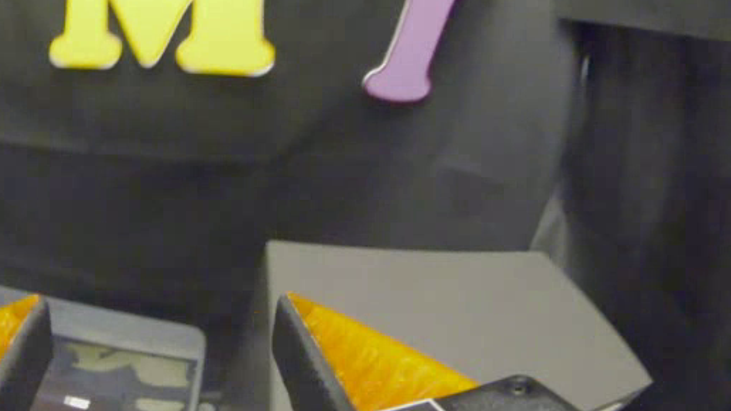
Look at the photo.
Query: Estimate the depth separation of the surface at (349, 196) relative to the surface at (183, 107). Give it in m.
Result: 0.150 metres
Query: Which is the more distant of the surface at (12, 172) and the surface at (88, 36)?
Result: the surface at (12, 172)
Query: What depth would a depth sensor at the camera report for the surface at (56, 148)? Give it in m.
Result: 0.620 metres
